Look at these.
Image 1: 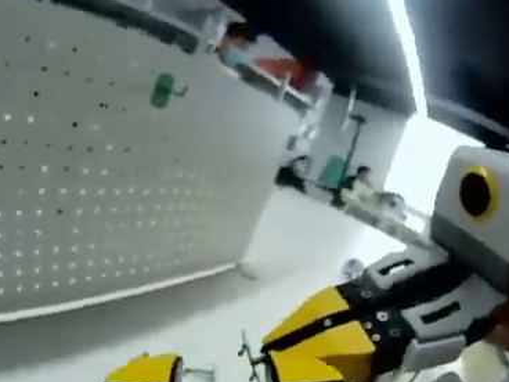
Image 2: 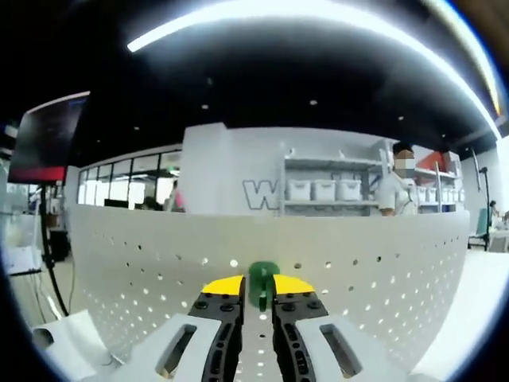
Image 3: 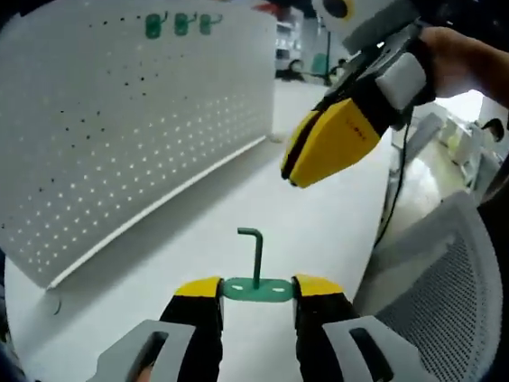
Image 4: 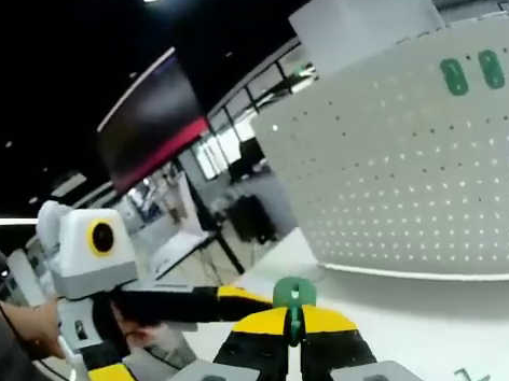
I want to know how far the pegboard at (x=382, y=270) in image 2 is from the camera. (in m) Maybe 0.114 meters.
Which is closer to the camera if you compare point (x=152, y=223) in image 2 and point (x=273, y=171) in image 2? Point (x=152, y=223) in image 2 is closer to the camera.
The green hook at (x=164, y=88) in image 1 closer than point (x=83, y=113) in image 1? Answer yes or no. no
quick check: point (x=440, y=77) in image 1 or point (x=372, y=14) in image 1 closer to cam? Pretty sure it's point (x=372, y=14) in image 1.
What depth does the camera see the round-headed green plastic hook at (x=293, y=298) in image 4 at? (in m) About 0.117 meters from the camera.
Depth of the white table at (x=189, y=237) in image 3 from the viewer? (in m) 0.289 meters.
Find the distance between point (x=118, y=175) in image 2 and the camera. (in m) Around 3.499 meters.
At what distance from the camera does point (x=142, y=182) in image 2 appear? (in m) Around 3.420 meters.
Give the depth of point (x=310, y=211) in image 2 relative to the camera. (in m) Somewhere near 2.432 meters.
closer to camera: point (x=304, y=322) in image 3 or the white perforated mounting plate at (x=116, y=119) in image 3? The nearer one is point (x=304, y=322) in image 3.
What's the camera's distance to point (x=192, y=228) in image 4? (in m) Point (x=192, y=228) in image 4 sits about 0.925 meters away.
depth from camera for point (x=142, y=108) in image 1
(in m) It's about 0.328 meters away.
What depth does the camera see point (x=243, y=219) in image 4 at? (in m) The camera is 2.825 meters from point (x=243, y=219) in image 4.
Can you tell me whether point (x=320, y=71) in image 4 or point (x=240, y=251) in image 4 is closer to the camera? I'd say point (x=320, y=71) in image 4.
